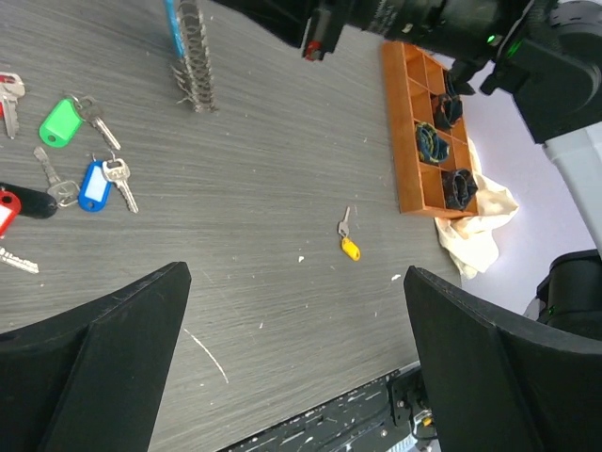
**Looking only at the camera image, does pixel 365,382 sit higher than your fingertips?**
no

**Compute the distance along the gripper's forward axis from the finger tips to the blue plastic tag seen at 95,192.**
~14.6 centimetres

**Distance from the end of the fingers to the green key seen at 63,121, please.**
~28.3 centimetres

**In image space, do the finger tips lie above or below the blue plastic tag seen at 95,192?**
below

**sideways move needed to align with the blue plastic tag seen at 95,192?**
left by 17.9 centimetres

